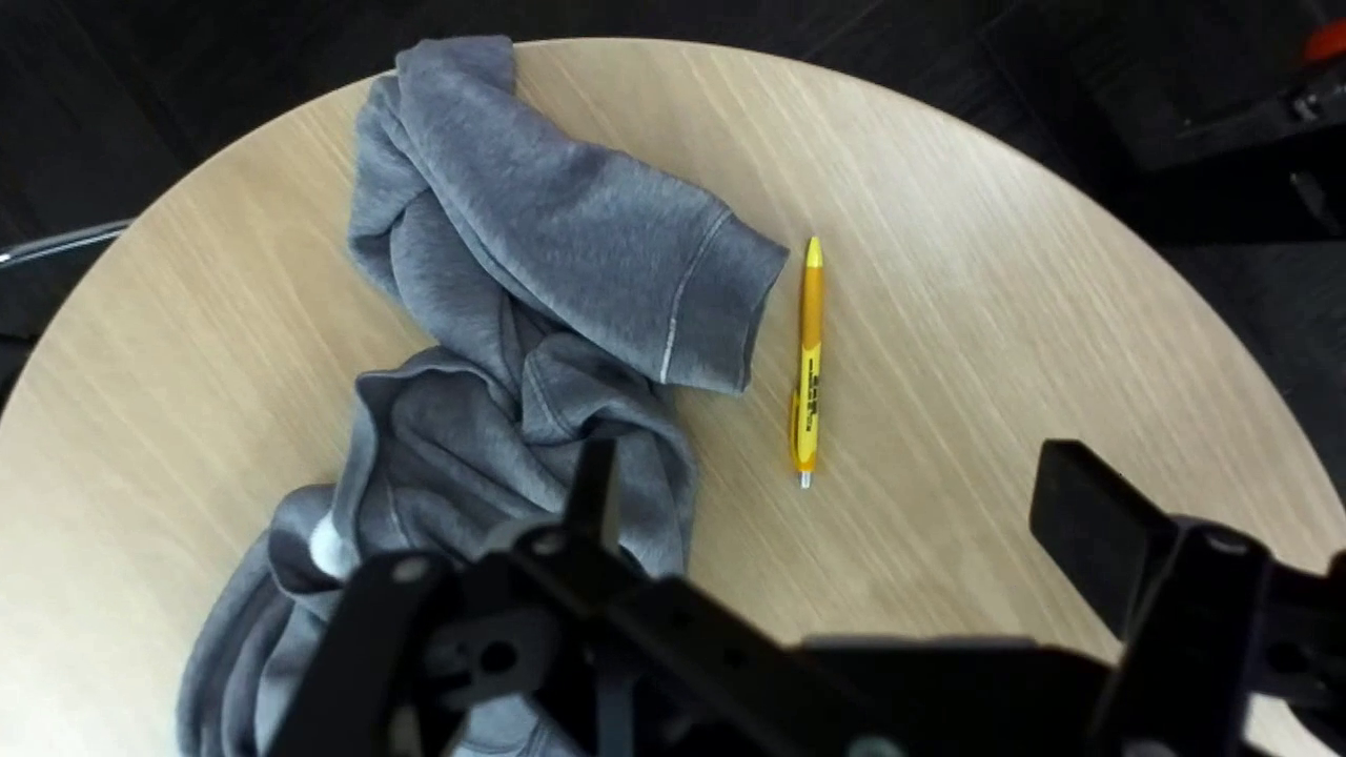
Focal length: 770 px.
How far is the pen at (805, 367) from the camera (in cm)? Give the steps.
Actual size: about 13.8 cm
Edges: (801, 487), (811, 238)
Size in the image = sqrt((811 - 801)^2 + (487 - 238)^2) = 249 px
Distance from the camera = focal length * actual size / size in the image = 770 * 13.8 / 249 = 42.7 cm
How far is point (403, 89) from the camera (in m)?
0.38
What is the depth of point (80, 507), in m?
0.51
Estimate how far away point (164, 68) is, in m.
1.30
